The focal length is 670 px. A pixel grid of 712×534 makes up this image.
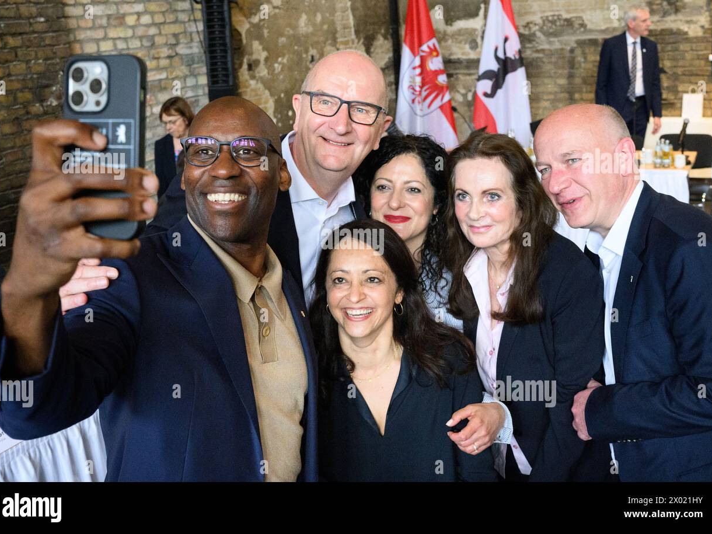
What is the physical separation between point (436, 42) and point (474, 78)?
165 centimetres

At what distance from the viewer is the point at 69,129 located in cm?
89

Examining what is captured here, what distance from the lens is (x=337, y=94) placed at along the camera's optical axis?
2.58 meters

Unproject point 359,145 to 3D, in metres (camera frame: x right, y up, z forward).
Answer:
(0.01, 0.46, 2.51)

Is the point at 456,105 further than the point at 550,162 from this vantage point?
Yes

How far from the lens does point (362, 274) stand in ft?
7.15

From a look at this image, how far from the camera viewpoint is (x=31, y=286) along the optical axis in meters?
0.96

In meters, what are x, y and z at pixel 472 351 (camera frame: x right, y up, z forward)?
(0.39, -0.28, 2.25)

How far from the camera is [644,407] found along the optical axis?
1.93m

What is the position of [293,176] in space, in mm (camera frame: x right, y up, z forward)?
(-245, 353, 2608)

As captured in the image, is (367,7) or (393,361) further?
(367,7)

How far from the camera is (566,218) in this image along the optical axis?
2.18 m

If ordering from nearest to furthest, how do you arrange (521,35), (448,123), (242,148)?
1. (242,148)
2. (448,123)
3. (521,35)

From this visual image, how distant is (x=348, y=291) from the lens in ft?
7.08

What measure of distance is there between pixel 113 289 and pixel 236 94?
5475 millimetres

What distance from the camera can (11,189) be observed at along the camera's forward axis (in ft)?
15.1

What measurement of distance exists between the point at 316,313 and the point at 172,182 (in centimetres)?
79

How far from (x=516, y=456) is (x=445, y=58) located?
28.0 feet

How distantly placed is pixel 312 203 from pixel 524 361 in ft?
3.20

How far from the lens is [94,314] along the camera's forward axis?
1.32 meters

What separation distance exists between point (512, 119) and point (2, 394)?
24.2 ft
